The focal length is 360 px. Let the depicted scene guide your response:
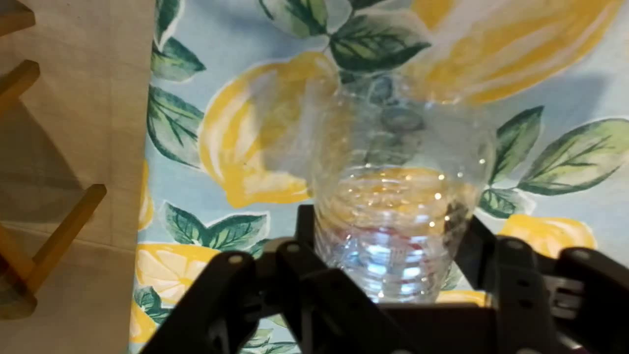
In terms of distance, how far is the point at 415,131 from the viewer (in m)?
0.155

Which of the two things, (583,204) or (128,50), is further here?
(128,50)

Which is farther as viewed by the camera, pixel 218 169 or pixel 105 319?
pixel 105 319

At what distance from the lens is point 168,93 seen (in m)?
0.153

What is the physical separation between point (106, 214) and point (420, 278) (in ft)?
4.521

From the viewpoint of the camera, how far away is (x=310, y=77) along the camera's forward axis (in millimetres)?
147

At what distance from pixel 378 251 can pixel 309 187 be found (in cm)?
5.1

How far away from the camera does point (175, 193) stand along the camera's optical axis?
19.1cm

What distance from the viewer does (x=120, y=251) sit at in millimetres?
1382

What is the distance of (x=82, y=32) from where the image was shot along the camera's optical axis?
2.915ft

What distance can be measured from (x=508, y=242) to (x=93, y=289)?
4.748ft

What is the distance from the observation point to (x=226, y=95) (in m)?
0.153

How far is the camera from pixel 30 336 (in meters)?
1.090

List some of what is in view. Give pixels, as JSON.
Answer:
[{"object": "clear bottle", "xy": [400, 206]}]

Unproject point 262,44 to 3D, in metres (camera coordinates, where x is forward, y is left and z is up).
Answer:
(0.139, 0.021, 0.052)

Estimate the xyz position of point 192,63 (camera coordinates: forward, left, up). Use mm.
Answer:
(144, 50, 46)

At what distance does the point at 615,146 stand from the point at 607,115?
0.020 m

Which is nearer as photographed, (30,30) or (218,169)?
(218,169)
